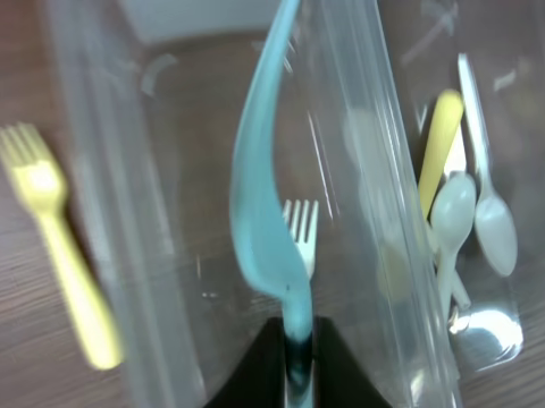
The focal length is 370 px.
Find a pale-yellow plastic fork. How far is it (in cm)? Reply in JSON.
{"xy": [35, 176], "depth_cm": 22.9}
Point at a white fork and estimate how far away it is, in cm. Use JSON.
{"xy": [305, 239], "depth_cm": 26.3}
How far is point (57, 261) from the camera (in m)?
0.230
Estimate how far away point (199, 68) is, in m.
0.255
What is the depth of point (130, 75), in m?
0.247
